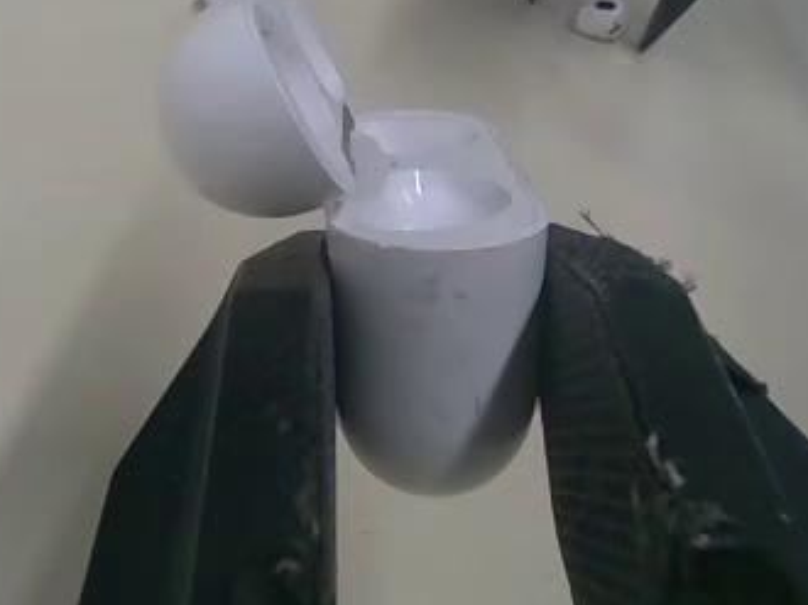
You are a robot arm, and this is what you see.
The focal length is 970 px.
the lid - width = 0.7 inches
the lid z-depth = 3.3 inches
